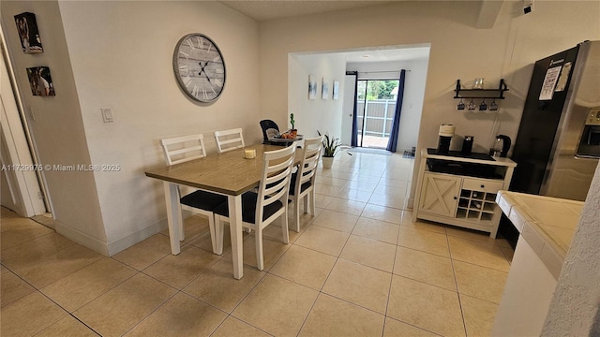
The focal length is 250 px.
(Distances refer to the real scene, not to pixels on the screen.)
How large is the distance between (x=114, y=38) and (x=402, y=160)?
17.7ft

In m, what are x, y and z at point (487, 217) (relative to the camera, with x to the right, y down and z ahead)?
(1.94, 0.51, 2.56)

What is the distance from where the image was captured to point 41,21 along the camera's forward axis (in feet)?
5.72

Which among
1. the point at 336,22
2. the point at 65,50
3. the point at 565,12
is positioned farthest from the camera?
the point at 336,22

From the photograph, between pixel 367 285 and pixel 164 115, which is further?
pixel 164 115

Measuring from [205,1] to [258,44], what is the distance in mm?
1035

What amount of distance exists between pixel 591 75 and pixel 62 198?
4.32 metres

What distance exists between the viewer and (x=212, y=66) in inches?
112

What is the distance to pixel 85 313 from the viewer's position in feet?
5.10

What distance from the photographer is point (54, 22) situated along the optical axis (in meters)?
1.69

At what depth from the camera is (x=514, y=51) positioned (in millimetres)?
2414

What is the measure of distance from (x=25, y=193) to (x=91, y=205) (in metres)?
1.33

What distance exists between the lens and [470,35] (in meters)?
2.54

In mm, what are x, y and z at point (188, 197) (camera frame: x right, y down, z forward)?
(-945, 243, 2113)

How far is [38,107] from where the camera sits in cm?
203

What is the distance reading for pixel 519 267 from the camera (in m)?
0.94

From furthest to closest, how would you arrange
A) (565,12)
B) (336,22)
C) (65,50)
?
(336,22)
(565,12)
(65,50)

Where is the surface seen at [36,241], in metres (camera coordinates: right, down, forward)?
(-2.43, 0.67, 2.28)

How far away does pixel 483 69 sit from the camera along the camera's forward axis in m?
2.55

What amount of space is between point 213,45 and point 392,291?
3.03 meters

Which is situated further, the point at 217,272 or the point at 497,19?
the point at 497,19

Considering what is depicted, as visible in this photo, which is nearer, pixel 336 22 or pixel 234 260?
pixel 234 260

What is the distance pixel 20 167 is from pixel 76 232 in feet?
3.57
